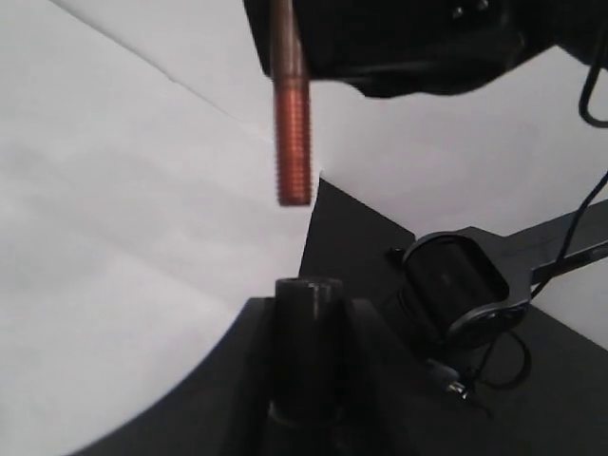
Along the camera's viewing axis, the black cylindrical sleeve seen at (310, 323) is 10.7 cm out.
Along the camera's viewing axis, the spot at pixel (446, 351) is 42.4 cm out.
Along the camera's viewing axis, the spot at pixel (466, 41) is 14.6 cm out.
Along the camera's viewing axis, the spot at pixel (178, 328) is 40.1 cm out.
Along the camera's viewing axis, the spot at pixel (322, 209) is 66.9 cm out.
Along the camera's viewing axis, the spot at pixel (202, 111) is 69.6 cm out.
